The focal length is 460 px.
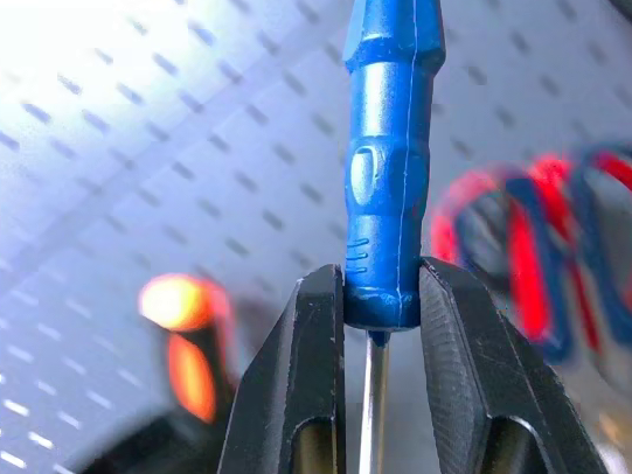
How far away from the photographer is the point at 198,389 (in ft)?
0.651

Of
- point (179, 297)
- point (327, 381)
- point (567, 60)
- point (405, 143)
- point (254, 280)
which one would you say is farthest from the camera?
point (254, 280)

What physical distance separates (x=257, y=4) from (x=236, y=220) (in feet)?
0.387

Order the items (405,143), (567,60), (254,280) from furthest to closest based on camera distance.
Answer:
(254,280) > (567,60) > (405,143)

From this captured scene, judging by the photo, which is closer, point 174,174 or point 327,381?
point 327,381

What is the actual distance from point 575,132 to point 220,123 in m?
0.187

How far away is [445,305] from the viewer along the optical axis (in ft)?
0.260

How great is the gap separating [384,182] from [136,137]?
213 millimetres

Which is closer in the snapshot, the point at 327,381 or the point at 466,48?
the point at 327,381

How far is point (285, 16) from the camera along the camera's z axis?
0.247 metres

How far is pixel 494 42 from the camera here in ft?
0.742

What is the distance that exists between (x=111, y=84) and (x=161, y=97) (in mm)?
31

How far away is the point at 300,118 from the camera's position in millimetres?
251

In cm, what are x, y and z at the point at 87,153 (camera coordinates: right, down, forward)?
(-13.4, -4.9, 27.6)

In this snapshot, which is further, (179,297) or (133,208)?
(133,208)

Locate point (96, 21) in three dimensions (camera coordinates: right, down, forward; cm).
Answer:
(-12.5, -12.3, 26.5)

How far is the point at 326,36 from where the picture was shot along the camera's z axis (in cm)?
24.4

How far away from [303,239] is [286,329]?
0.600ft

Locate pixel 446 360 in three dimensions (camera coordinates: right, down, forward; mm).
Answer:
(21, 20, 75)

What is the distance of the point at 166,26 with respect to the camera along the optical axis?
259mm

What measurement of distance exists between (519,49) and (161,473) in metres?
0.251

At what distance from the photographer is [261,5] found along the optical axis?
0.248m

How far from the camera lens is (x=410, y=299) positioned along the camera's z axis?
9.8cm
